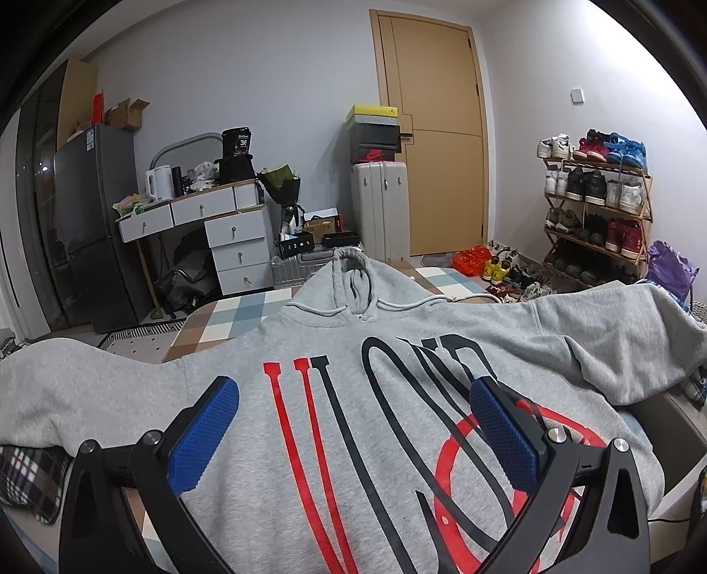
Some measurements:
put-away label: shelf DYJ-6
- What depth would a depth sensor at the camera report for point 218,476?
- The image puts point 218,476 at a depth of 17.6 cm.
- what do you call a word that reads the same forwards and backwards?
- a palindrome
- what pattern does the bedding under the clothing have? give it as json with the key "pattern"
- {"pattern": "checked"}
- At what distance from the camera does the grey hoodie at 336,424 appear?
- The grey hoodie at 336,424 appears at a camera distance of 23.3 cm.
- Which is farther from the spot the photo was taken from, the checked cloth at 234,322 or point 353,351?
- Of the checked cloth at 234,322 and point 353,351, the camera is farther from the checked cloth at 234,322.
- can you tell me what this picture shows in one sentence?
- a gripper is reaching toward a piece of clothing spread out on a bed, in a room with a desk, a suitcase, a door and a rack of shoes.
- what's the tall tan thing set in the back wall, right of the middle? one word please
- door
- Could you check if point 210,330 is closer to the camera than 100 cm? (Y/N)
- Y
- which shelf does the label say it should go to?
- it should go to shelf DYJ-6.
